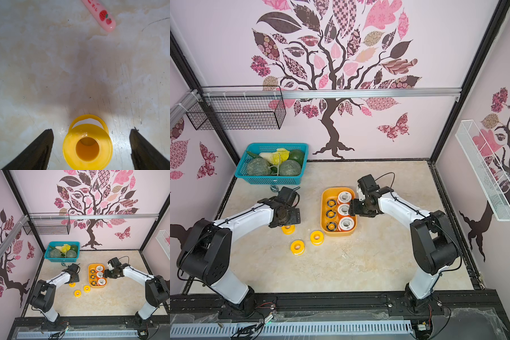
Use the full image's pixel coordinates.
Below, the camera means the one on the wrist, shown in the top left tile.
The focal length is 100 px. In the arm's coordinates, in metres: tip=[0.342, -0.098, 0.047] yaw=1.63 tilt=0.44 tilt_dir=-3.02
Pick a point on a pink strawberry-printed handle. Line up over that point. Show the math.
Pink strawberry-printed handle: pixel (100, 16)
Spot straight below the gripper: (88, 133)
Gap right in the picture: about 0.014 m
Gap up in the picture: about 0.121 m
Picture right, in the arm's axes = (cos(yaw), sin(yaw)) = (cos(1.63), sin(1.63)) = (-0.059, 0.998)
Picture up, in the arm's axes = (-sin(yaw), cos(yaw)) = (-0.998, -0.059)
Move = gap right * picture right + gap up * picture up = 0.014 * (-0.059, 0.998) + 0.121 * (-0.998, -0.059) = (-0.122, 0.007) m
New position = tip + move = (0.342, -0.098) + (-0.122, 0.007) = (0.220, -0.091) m
Distance to move = sqrt((-0.122)^2 + 0.007^2) = 0.122 m
Already lined up (within 0.02 m)? 0.122 >= 0.02, so no
